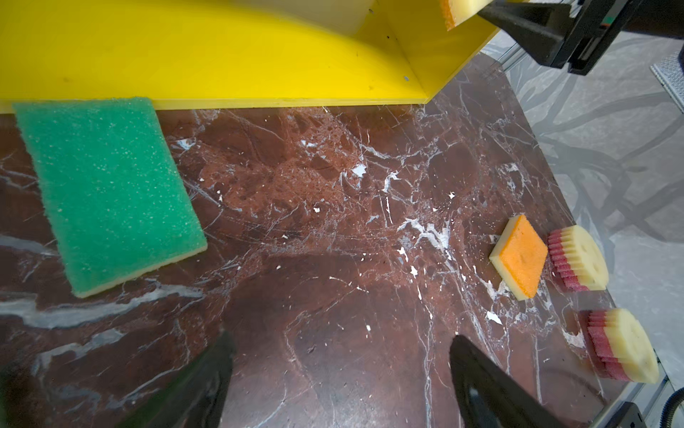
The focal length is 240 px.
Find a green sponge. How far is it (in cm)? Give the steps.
Pixel: (107, 193)
Edge pixels: (76, 101), (142, 274)
Span in pixels = √((142 − 76)² + (274 − 101)²) = 185 px
Actual span ≈ 11.7 cm
Depth = focal length × actual span / span in pixels = 240 × 11.7 / 185 = 15.2 cm
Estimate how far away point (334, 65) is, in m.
0.308
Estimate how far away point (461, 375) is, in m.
0.086
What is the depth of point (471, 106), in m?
0.488
